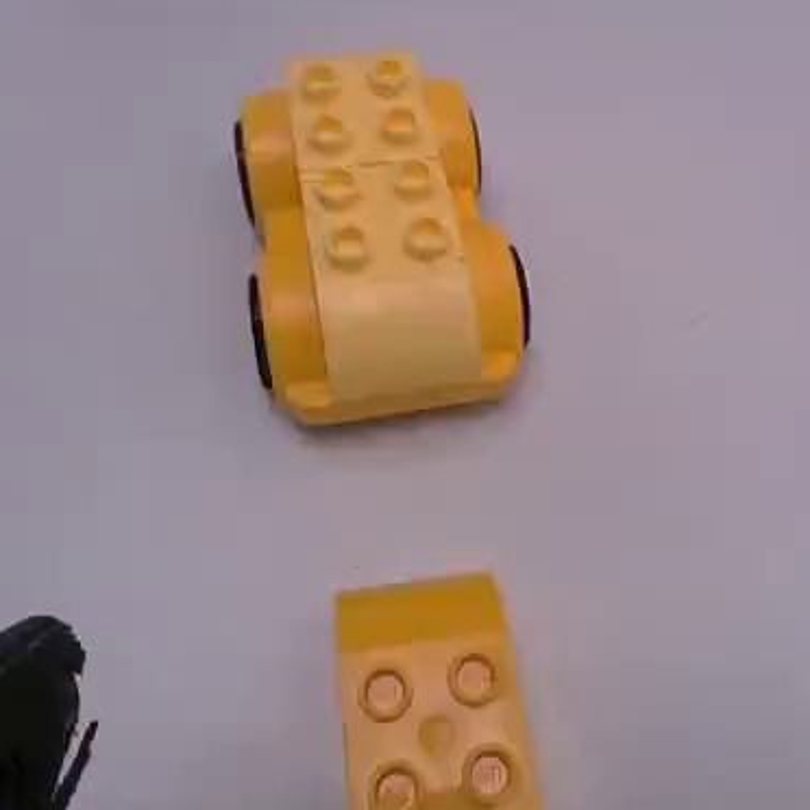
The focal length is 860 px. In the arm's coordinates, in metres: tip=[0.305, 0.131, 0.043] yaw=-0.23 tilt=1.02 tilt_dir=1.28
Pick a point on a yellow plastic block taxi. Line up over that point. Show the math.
Yellow plastic block taxi: at (386, 295)
Where the gripper would land: (460, 737)
Gap right in the image: about -0.016 m
Gap up in the image: about 0.081 m
Image right, in the arm's axes = (cos(yaw), sin(yaw)) = (cos(-0.23), sin(-0.23)) = (0.974, -0.228)
Image up, in the arm's axes = (-sin(yaw), cos(yaw)) = (0.228, 0.974)
Move = gap right * image right + gap up * image up = -0.016 * (0.974, -0.228) + 0.081 * (0.228, 0.974) = (0.003, 0.083) m
New position = tip + move = (0.305, 0.131) + (0.003, 0.083) = (0.308, 0.214) m
Distance to move = sqrt(0.003^2 + 0.083^2) = 0.083 m
Lined up before the move (within 0.02 m)? 0.083 >= 0.02, so no
